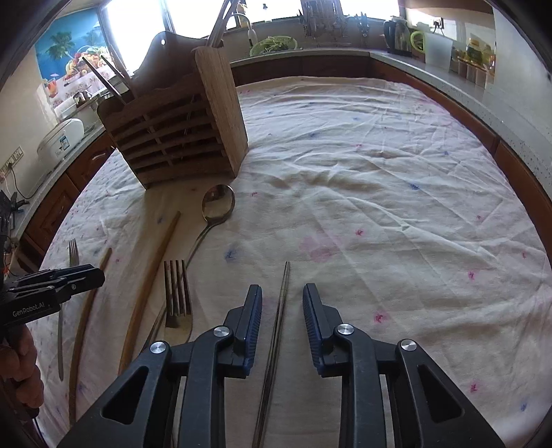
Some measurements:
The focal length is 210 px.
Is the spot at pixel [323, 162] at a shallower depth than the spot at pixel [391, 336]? No
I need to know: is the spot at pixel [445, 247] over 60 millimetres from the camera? Yes
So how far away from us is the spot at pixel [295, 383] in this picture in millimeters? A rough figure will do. About 95 millimetres
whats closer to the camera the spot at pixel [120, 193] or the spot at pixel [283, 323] The spot at pixel [283, 323]
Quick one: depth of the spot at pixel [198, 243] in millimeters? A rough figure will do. About 165 millimetres
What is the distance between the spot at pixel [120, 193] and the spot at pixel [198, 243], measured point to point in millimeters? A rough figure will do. About 206 millimetres
